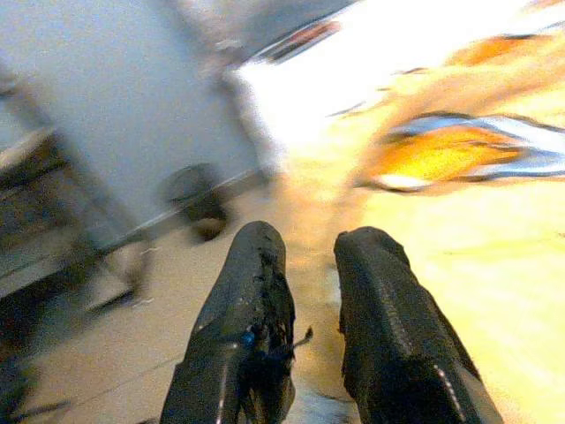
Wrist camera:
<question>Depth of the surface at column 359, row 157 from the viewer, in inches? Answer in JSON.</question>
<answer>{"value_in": 15.0}</answer>
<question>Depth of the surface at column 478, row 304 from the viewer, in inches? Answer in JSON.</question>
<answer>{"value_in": 8.6}</answer>
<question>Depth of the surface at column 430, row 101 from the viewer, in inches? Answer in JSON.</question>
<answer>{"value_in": 14.4}</answer>
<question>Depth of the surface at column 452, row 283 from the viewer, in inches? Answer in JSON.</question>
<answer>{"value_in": 9.3}</answer>
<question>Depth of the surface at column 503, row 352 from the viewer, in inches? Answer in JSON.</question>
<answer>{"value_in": 7.8}</answer>
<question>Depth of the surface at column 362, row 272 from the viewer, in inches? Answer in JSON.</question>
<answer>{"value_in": 3.0}</answer>
